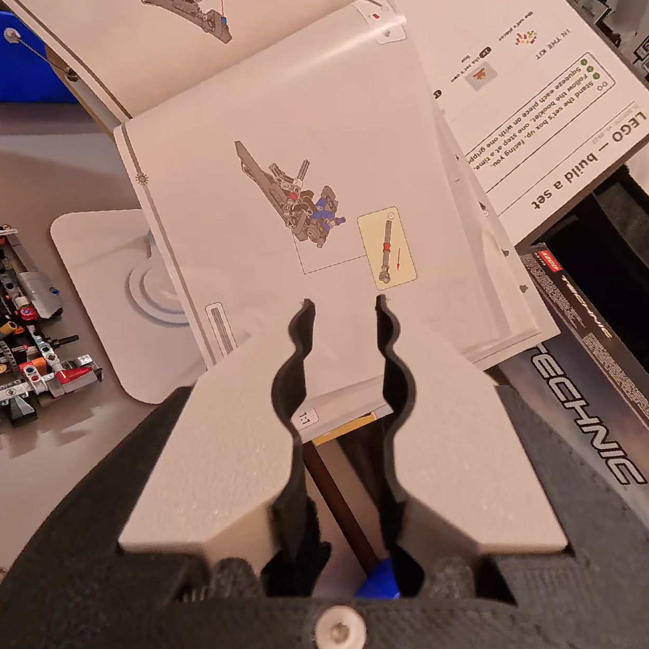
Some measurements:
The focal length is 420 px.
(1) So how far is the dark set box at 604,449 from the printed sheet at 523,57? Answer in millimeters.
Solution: 276 millimeters
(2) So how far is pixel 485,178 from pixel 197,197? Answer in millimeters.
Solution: 193 millimeters
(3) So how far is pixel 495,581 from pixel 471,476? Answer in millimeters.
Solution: 16 millimeters
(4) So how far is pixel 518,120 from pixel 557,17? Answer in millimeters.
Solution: 77 millimeters
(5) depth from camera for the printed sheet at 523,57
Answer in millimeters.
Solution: 295 millimeters
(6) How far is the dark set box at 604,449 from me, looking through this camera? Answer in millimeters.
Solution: 274 millimeters
